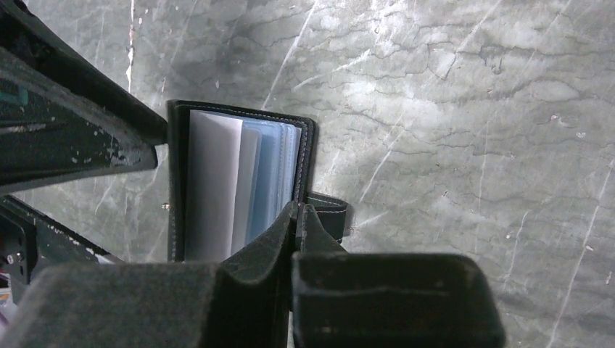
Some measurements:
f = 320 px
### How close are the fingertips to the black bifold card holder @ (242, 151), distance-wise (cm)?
About 5.6 centimetres

